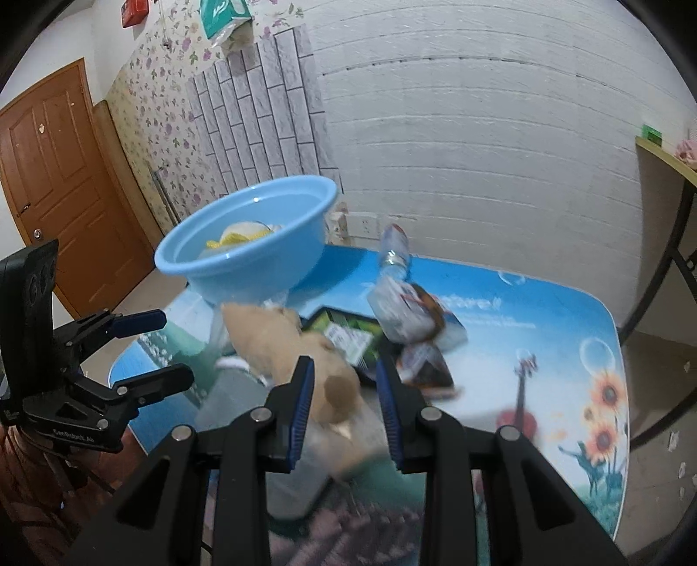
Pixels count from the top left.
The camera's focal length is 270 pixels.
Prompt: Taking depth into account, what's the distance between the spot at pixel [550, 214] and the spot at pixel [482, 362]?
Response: 620 millimeters

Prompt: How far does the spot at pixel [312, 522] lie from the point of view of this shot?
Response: 128 millimeters

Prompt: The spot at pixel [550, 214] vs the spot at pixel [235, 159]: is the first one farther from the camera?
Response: no

